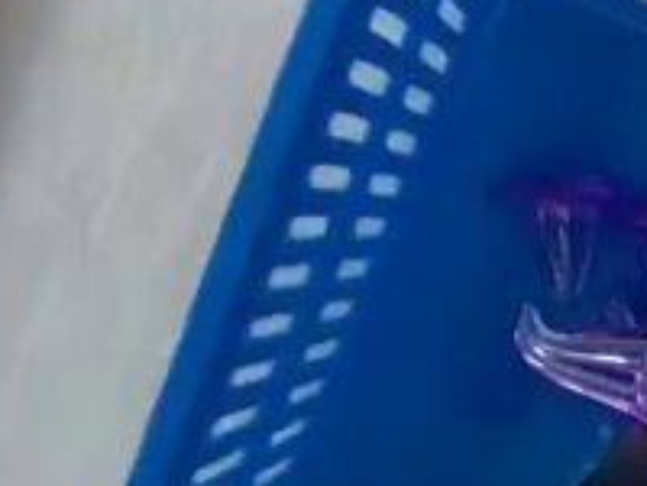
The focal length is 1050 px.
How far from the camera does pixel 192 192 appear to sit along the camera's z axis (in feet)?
0.63

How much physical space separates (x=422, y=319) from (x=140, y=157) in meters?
0.06

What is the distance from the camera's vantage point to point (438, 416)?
0.588ft

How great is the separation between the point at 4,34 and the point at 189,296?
0.175ft

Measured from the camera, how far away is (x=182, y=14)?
189 mm

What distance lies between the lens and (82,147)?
0.20m

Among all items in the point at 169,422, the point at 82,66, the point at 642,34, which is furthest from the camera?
the point at 82,66

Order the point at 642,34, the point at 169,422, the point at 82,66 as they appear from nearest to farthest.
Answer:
1. the point at 169,422
2. the point at 642,34
3. the point at 82,66

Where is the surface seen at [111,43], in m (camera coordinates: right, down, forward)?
(-0.034, -0.033, 0.192)

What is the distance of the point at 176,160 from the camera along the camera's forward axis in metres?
0.19

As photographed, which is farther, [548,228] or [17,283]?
[17,283]

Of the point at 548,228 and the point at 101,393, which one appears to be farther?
the point at 101,393

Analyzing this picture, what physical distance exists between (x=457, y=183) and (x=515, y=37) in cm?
2.5

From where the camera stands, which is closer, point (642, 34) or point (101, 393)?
point (642, 34)

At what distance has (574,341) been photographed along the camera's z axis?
0.17m

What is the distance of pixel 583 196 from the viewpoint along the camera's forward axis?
0.17 meters

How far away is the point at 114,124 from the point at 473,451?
83mm

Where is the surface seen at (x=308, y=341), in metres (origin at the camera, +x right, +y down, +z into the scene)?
(-0.001, 0.015, 0.161)

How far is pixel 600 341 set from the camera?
0.553 feet

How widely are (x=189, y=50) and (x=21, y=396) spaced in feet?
0.22

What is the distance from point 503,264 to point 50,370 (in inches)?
3.22

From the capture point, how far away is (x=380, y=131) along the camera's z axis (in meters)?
0.15

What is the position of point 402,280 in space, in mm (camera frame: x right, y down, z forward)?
(14, 6, 177)
